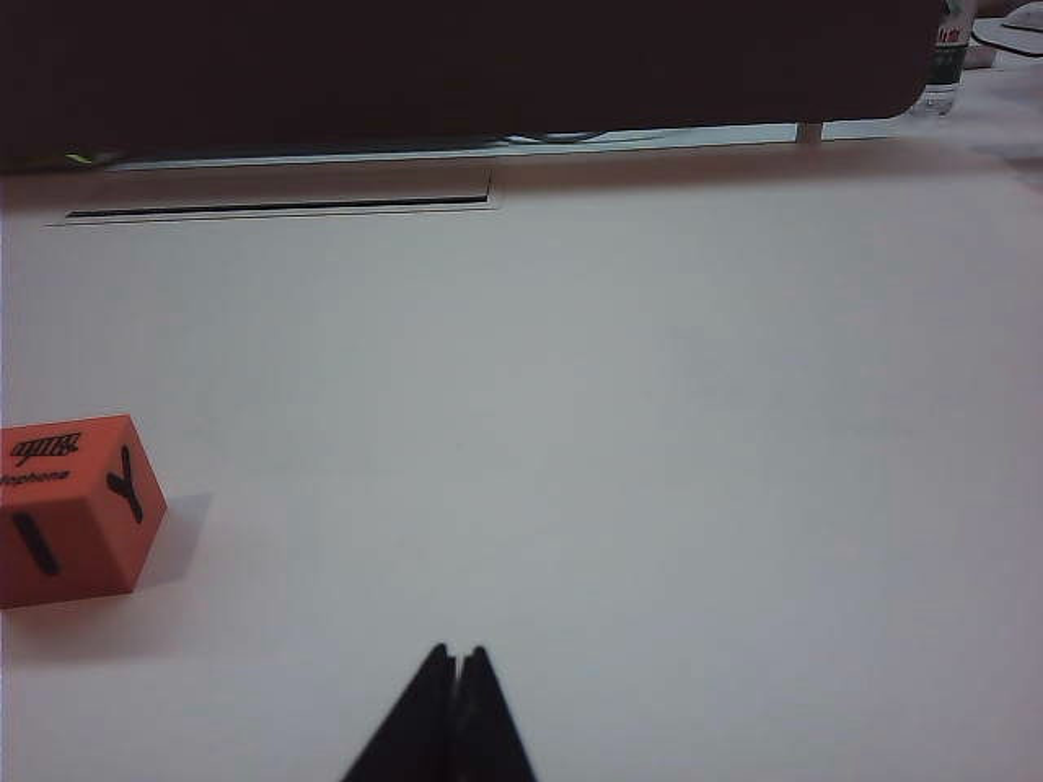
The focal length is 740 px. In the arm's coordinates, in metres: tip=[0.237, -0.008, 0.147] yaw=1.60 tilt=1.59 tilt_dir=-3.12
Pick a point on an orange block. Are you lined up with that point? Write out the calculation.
Orange block: at (75, 507)
Going straight down, the gripper lands: below the image
Gap right in the image ≈ -0.157 m
Gap up in the image ≈ 0.140 m
Image right, in the arm's axes = (cos(yaw), sin(yaw)) = (cos(1.60), sin(1.60)) = (-0.029, 1.000)
Image up, in the arm's axes = (-sin(yaw), cos(yaw)) = (-1.000, -0.029)
Move = gap right · image right + gap up · image up = -0.157 · (-0.029, 1.000) + 0.140 · (-1.000, -0.029) = (-0.135, -0.161) m
Target = tip + move = (0.237, -0.008) + (-0.135, -0.161) = (0.102, -0.169) m
Length of the move = √((-0.135)² + (-0.161)²) = 0.210 m
Lined up (within 0.02 m)? 0.210 ≥ 0.02, so no
